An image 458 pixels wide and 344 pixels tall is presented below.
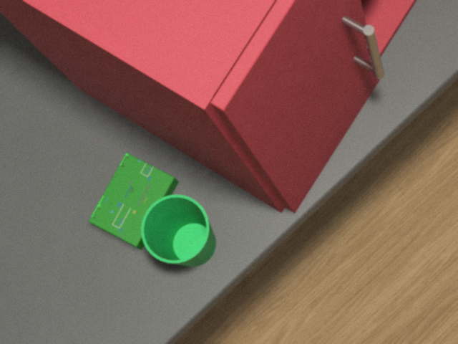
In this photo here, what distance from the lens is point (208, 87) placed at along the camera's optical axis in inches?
45.97

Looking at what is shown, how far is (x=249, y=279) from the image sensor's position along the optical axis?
2291 millimetres

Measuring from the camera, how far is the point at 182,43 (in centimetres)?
118.1

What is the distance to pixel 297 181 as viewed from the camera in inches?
60.68

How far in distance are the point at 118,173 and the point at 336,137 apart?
0.876ft

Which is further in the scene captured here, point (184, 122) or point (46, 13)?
point (184, 122)

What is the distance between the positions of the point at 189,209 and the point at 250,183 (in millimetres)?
96

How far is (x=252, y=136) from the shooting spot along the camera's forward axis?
50.54 inches

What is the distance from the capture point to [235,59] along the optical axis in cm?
116.9

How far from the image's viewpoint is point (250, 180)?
1488 mm

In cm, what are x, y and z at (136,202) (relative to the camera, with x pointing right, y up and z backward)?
(-11.1, -3.6, -163.0)

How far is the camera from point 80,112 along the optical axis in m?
1.697

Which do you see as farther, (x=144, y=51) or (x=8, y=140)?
(x=8, y=140)

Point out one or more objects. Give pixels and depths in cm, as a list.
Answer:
- cup (178, 231): 163.8 cm

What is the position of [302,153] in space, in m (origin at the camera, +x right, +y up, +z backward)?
(0.080, 0.020, -1.491)

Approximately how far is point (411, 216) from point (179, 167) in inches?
28.04

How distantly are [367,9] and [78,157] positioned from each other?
398 millimetres
